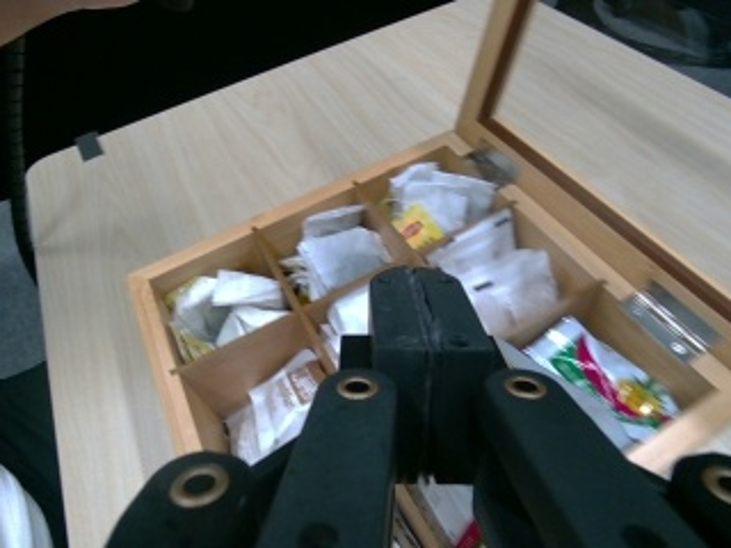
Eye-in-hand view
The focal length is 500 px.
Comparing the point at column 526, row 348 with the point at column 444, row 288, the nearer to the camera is the point at column 444, row 288.
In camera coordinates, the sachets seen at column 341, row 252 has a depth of 29 cm.
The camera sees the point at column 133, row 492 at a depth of 29 cm.
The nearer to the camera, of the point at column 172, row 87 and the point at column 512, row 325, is the point at column 512, row 325.
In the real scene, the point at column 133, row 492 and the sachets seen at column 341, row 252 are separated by 18 cm, point to point.
